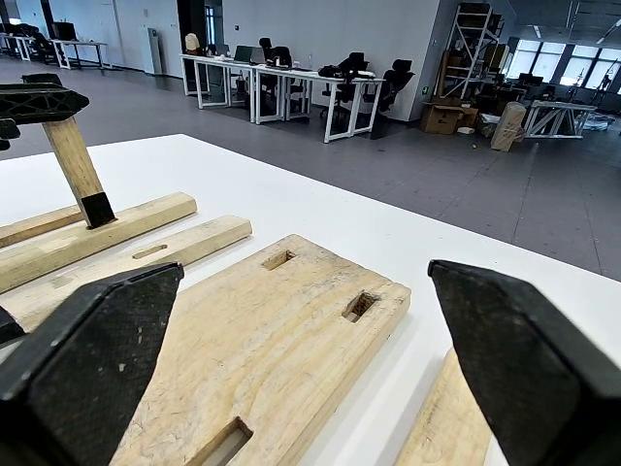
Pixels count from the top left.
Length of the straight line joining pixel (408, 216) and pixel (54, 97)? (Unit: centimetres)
Approximately 40.1 centimetres.
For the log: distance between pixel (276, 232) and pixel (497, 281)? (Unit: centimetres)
Approximately 30.5 centimetres.
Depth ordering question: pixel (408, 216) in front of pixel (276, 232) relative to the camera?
No.
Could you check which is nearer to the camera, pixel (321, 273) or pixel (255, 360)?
Pixel (255, 360).
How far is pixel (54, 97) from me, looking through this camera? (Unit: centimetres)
Approximately 23.4 centimetres.
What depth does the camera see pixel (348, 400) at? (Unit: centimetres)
Approximately 19.4 centimetres.
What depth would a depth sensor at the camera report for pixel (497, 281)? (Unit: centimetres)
Approximately 6.9 centimetres.
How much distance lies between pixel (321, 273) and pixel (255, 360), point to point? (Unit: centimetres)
Approximately 10.4 centimetres.
